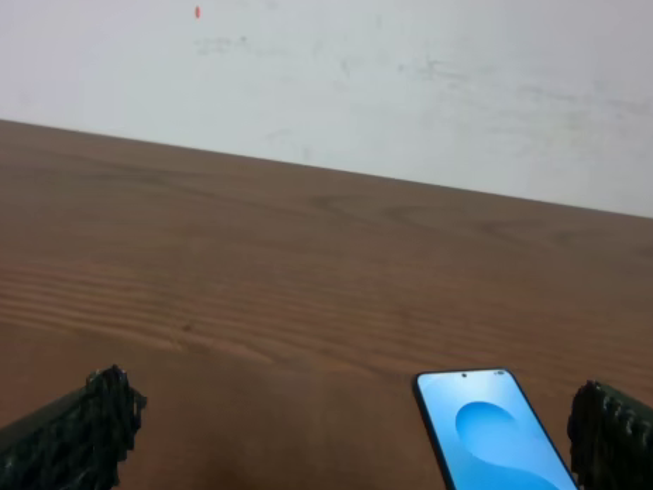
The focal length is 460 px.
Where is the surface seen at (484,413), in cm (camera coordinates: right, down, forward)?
(10.3, 10.9, 29.0)

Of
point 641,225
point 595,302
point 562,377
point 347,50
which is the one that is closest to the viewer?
point 562,377

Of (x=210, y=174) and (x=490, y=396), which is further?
(x=210, y=174)

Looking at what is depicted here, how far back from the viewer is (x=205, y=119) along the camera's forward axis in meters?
0.597

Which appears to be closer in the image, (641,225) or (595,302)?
(595,302)

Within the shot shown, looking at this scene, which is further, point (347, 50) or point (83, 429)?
point (347, 50)

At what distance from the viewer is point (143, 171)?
1.784 ft

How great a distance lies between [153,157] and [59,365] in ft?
1.116

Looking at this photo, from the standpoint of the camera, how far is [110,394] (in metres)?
0.093

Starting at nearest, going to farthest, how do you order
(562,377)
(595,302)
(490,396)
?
(490,396), (562,377), (595,302)

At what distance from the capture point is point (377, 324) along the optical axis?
0.365 metres

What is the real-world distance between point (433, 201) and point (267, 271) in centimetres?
26.1

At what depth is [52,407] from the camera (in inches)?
3.14

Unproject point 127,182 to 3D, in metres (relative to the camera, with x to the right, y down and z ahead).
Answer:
(-0.218, -0.068, 0.516)

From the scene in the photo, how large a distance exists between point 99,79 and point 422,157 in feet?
1.377

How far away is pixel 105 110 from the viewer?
60.5 cm

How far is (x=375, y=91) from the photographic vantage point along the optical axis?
560 millimetres

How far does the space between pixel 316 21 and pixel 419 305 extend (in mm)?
350

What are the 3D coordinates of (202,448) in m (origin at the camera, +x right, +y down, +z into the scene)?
(-0.069, 0.114, 0.261)

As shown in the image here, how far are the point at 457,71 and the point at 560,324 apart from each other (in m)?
0.318

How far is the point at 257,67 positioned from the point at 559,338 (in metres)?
0.445

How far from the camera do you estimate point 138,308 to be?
35.1cm

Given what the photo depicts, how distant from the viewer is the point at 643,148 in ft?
1.854
